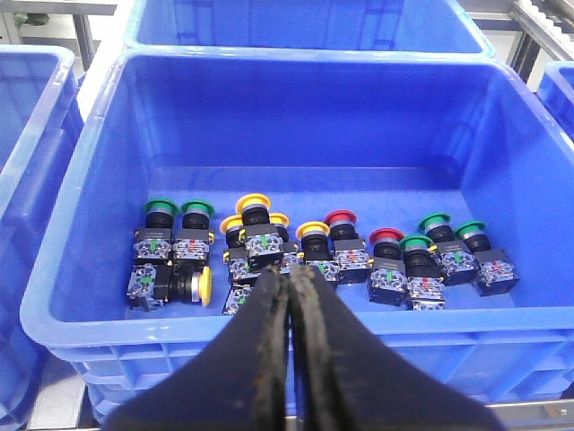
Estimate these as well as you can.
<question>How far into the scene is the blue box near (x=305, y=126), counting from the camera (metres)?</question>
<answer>Maybe 0.535 metres.</answer>
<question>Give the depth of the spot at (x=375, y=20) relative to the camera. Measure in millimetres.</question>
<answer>The spot at (x=375, y=20) sits about 771 millimetres away.</answer>
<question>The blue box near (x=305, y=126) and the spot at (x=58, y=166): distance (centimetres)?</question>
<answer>27.3 centimetres</answer>
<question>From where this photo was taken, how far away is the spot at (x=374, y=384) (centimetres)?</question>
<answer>Estimated at 6.3 centimetres.</answer>
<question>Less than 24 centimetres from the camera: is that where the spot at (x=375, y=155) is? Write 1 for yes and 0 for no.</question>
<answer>0</answer>
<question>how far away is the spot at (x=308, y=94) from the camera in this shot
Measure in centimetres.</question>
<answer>Maybe 50.3 centimetres.</answer>
